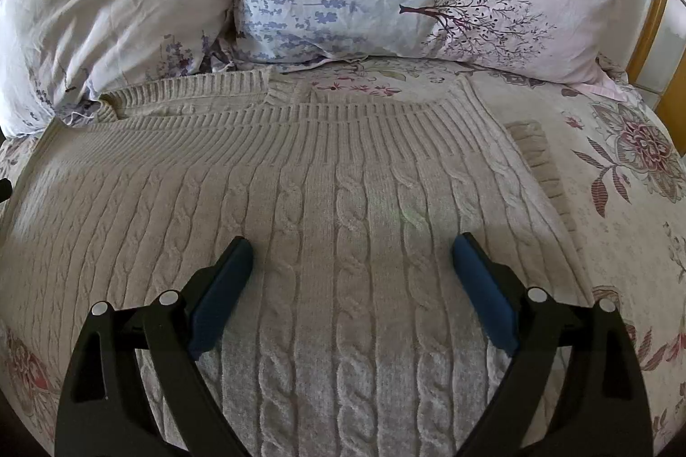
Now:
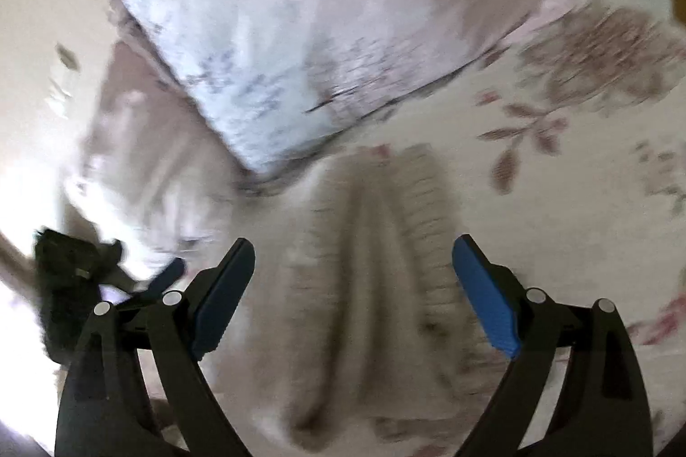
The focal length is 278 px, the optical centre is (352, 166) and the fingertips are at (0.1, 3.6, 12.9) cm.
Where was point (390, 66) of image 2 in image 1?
[518, 33]
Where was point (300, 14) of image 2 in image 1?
out of view
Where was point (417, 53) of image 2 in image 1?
[542, 42]
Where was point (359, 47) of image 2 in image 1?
out of view
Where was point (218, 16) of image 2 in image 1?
out of view
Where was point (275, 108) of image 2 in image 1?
out of view
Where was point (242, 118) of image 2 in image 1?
out of view
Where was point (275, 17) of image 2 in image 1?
out of view
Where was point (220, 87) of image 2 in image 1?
out of view
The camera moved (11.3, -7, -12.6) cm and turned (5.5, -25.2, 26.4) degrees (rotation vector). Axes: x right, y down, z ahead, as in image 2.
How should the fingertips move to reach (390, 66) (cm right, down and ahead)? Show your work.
In image 1: (518, 33)
Lens distortion: too large to triangulate
Depth by eye ≈ 26.5 cm
Right of the camera ≈ 3.9 cm
Down from the camera ≈ -10.0 cm
Offset = (right, down, depth) - fingertips = (3.9, -10.0, 26.5) - (0.1, 3.6, 12.9) = (3.8, -13.6, 13.6) cm
Would closing now pinch that exact spot? no
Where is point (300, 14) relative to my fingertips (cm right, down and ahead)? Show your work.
In image 1: out of view, so can't triangulate
Depth by eye ≈ 23.1 cm
Right of the camera ≈ -4.9 cm
Down from the camera ≈ -14.4 cm
Offset = (right, down, depth) - fingertips = (-4.9, -14.4, 23.1) - (0.1, 3.6, 12.9) = (-5.0, -18.0, 10.2) cm
Would closing now pinch that exact spot? no
